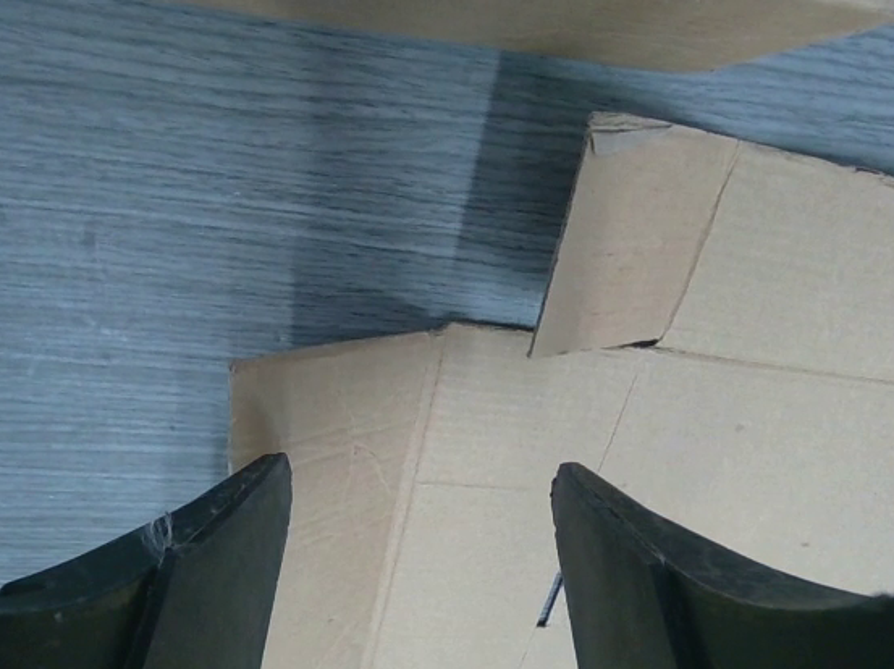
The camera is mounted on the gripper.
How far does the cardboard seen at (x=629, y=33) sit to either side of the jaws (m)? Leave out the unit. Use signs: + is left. -0.041
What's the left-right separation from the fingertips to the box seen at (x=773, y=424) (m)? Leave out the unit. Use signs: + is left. -0.118
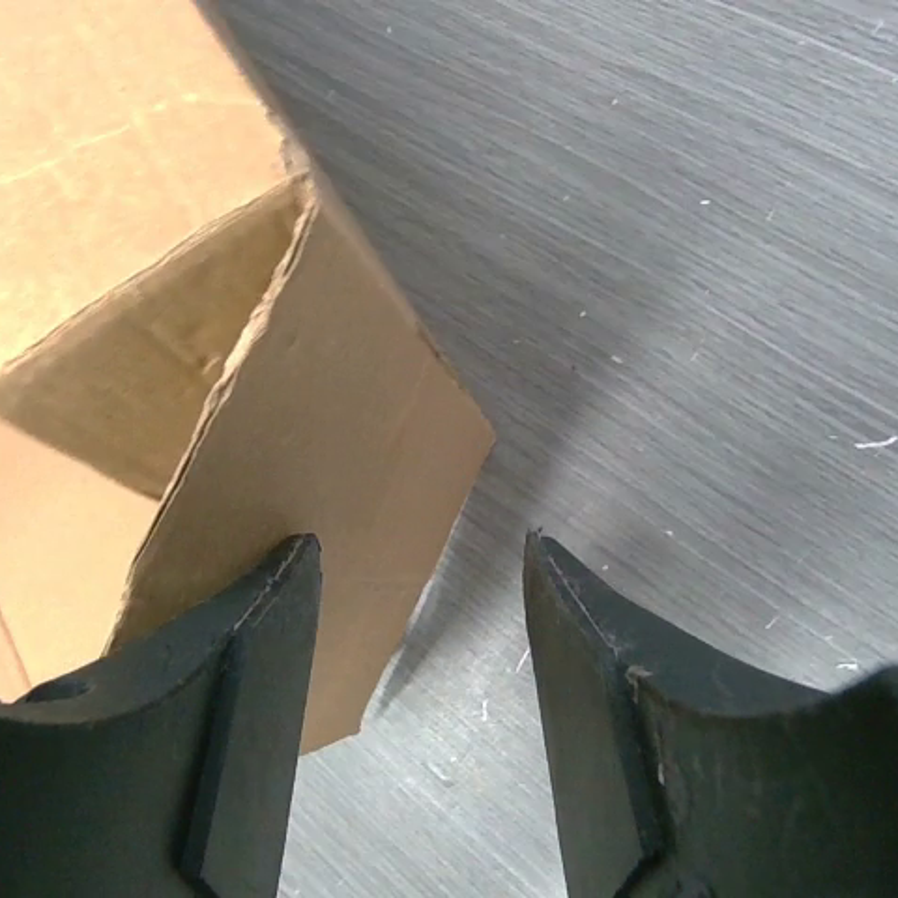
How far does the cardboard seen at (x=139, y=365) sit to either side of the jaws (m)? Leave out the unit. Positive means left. +0.043
